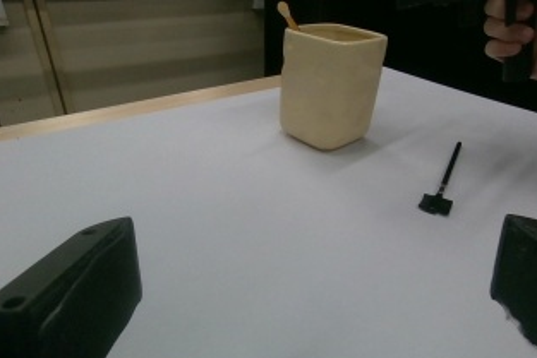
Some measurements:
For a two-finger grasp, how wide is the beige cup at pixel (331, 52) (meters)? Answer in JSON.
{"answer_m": 0.097}
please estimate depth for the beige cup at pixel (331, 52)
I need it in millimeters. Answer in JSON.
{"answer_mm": 332}
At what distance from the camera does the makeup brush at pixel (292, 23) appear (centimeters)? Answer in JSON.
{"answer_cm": 36.4}
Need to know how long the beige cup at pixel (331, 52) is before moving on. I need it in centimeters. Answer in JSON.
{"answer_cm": 13.8}
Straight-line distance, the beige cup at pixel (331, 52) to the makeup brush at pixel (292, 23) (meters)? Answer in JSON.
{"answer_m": 0.063}
